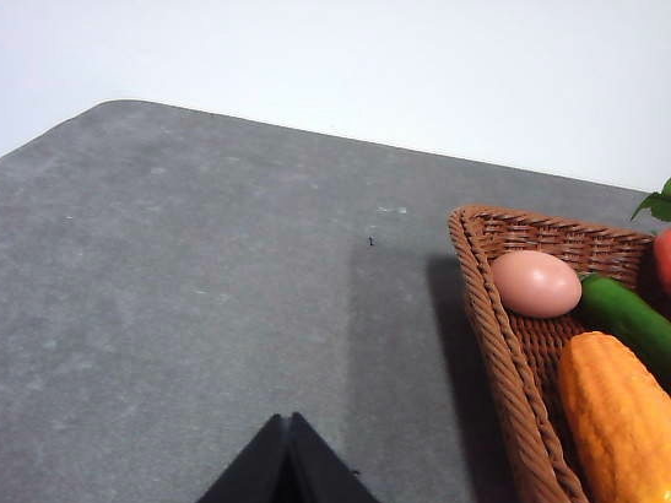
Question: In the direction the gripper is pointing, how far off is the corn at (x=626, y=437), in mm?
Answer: 102 mm in the pointing direction.

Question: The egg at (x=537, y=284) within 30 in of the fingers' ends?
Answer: yes

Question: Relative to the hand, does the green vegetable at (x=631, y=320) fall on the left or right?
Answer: Pretty sure it's right.

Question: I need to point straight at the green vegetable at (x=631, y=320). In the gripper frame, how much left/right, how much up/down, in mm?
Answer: Move the gripper 223 mm right and 73 mm down.

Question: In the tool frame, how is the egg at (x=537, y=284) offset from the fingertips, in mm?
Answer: The hand-frame displacement from the fingertips to the egg at (x=537, y=284) is 170 mm right, 56 mm down and 258 mm forward.

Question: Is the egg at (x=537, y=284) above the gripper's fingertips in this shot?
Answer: Yes.

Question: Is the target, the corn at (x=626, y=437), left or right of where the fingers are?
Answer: It's right for the corn at (x=626, y=437).

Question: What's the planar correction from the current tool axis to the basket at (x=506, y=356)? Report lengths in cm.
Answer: To line the gripper up with the basket at (x=506, y=356) in its own frame, it should move 10.3 cm right and 5.0 cm down.

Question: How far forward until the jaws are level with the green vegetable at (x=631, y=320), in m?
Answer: Around 0.233 m to go.

